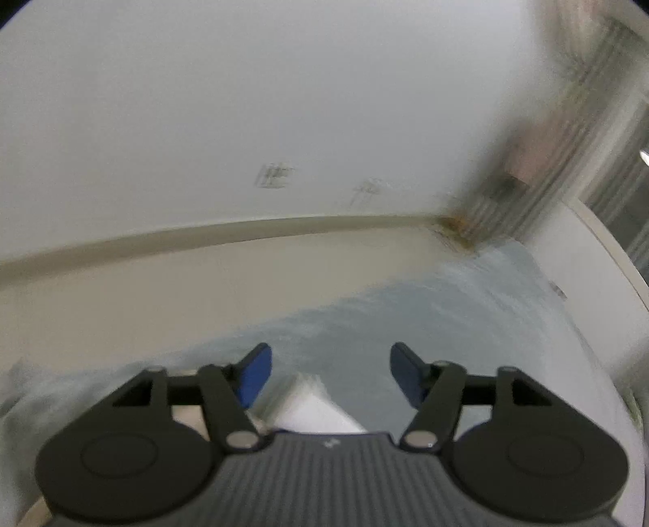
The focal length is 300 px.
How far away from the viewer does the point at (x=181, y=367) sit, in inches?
9.2
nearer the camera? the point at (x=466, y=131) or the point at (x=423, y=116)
point at (x=423, y=116)
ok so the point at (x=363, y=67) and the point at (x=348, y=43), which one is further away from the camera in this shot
point at (x=363, y=67)
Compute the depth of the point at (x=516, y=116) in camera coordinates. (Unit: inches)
64.4
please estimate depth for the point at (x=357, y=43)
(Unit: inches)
28.0
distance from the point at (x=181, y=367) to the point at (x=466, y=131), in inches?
69.3
